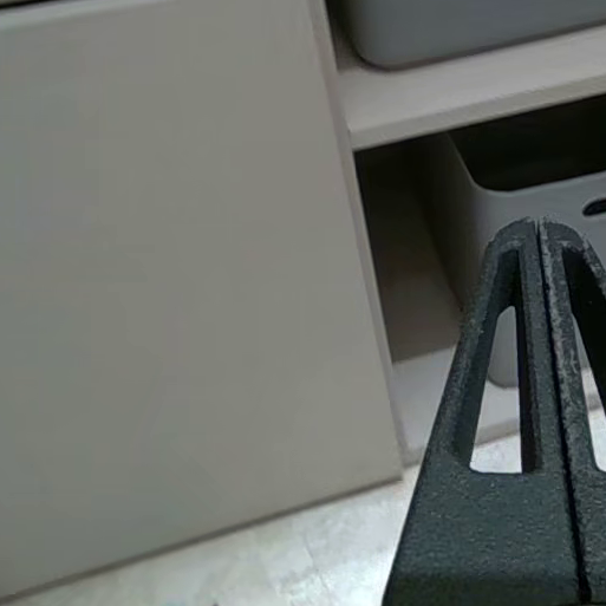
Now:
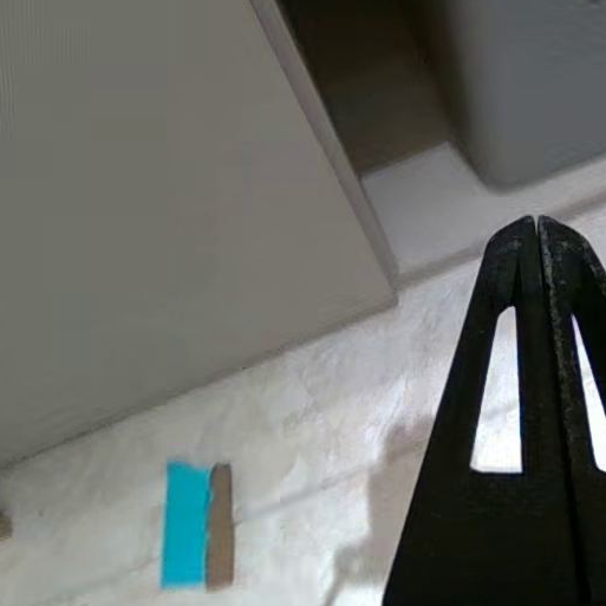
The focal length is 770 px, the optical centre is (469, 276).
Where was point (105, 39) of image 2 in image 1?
[239, 181]
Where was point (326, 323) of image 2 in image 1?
[336, 486]
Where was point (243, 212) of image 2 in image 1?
[295, 348]
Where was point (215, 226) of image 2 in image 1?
[270, 357]
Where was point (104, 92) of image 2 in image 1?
[225, 222]
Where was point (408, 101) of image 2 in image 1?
[430, 308]
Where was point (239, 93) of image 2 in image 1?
[317, 240]
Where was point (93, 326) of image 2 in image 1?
[145, 441]
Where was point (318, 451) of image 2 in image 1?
out of view
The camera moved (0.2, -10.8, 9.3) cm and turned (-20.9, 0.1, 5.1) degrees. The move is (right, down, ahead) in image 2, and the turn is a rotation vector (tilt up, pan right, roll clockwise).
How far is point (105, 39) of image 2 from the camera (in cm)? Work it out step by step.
In image 1: (239, 181)
Lens distortion: small
With the camera's turn undone = (239, 181) rotated by (20.9, -0.1, -5.1) degrees = (188, -107)
Parallax in y = -107 - 39 = -146 px
Pixels from centre = -107 - 276 = -383 px
Depth = (focal length · move down - pixels from centre · move ahead) / parallax = (770 · (-10.8) - (-383) · 9.3) / (-146) = (-8316 - (-3561.9)) / (-146) = -4754.1 / (-146) = 32.6 cm
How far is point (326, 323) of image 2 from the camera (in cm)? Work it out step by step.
In image 1: (336, 486)
Lens distortion: small
With the camera's turn undone = (336, 486) rotated by (20.9, -0.1, -5.1) degrees = (345, 211)
Parallax in y = 211 - 323 = -112 px
Pixels from centre = 211 - 276 = -65 px
Depth = (focal length · move down - pixels from centre · move ahead) / parallax = (770 · (-10.8) - (-65) · 9.3) / (-112) = (-8316 - (-604.5)) / (-112) = -7711.5 / (-112) = 68.9 cm
